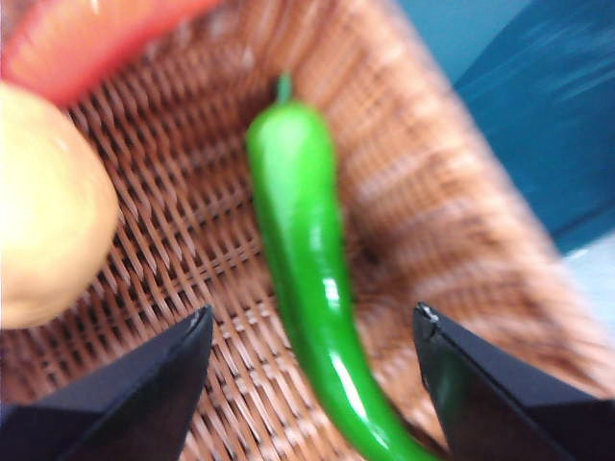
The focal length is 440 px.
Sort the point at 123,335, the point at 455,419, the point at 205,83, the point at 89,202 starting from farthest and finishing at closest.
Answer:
the point at 205,83 → the point at 123,335 → the point at 89,202 → the point at 455,419

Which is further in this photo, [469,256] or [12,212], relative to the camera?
[469,256]

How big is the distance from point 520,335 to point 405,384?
4.7 cm

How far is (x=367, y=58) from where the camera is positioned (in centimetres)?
14.2

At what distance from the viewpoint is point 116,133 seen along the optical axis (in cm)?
17.5

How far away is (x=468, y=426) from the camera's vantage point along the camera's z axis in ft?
0.324

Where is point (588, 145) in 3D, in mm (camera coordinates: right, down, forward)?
(128, -40, 204)

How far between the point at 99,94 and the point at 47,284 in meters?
0.087

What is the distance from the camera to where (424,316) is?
0.123 m

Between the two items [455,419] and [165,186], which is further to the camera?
[165,186]

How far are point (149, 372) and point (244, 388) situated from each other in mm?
76

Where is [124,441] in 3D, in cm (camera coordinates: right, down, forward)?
(-3.5, 3.9, 8.2)

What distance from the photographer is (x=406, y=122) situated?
13.9 centimetres

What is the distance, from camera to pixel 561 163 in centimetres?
20.1

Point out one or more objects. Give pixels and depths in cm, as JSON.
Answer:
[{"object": "potato", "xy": [43, 211], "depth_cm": 11.9}, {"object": "pepper", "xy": [308, 278], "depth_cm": 14.3}]

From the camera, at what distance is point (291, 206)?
0.472 feet

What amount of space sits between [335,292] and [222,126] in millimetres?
87

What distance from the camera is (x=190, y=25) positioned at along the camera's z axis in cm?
17.8
